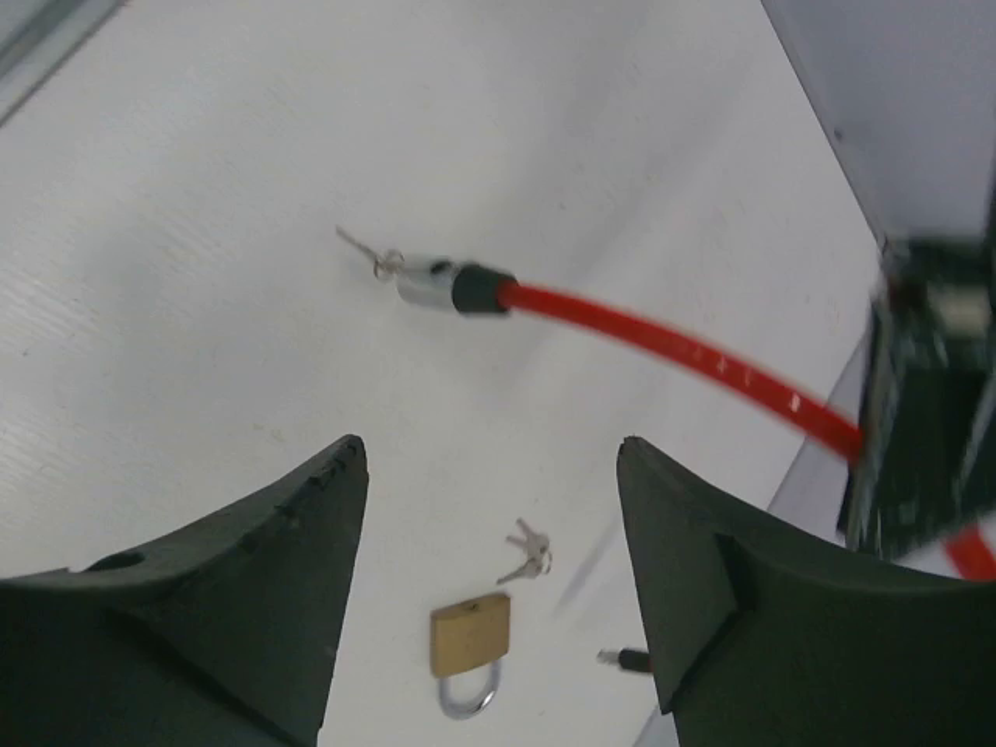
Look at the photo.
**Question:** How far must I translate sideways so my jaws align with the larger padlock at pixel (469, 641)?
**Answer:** My estimate is 23 mm left.

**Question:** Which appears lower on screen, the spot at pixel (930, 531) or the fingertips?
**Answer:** In the image, the spot at pixel (930, 531) appears lower than the fingertips.

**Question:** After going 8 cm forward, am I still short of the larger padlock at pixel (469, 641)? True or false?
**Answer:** False

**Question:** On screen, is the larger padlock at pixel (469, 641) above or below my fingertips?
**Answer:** The larger padlock at pixel (469, 641) appears below the fingertips in the camera image.

